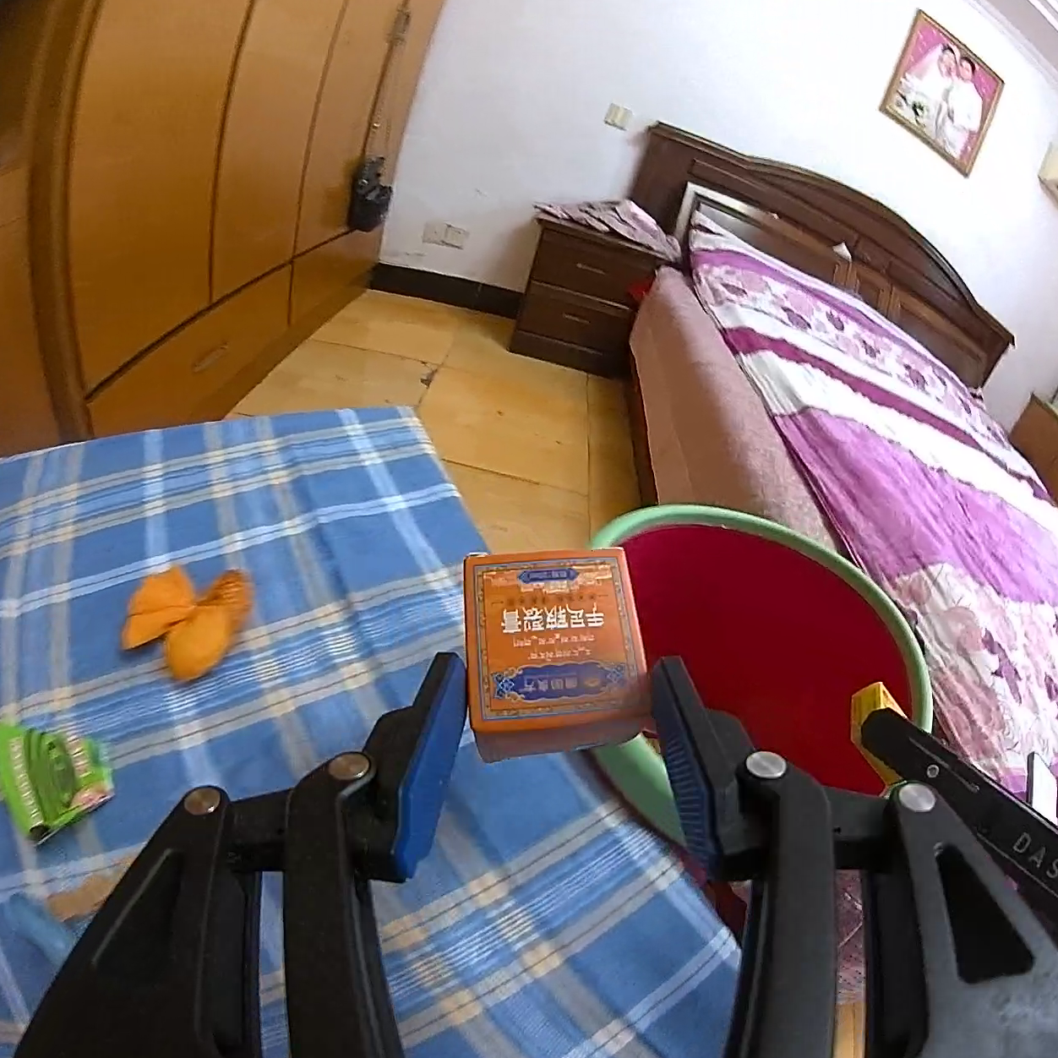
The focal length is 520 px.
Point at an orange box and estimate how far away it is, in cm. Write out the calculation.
Position in the image: (554, 637)
Edge pixels: (549, 552), (561, 748)
Size in the image = √((561 − 549)² + (748 − 552)²) = 196 px
Real size ≈ 5.1 cm
Depth = focal length × real size ÷ size in the image = 520 × 5.1 ÷ 196 = 13.5 cm
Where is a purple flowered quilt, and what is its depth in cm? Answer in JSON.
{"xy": [864, 446], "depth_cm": 75.4}
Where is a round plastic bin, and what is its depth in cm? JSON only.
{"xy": [780, 629], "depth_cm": 38.7}
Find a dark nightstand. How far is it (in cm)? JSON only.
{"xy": [578, 313], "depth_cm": 169.5}
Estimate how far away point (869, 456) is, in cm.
72.5
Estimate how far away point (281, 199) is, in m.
0.929
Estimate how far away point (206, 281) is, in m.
0.787
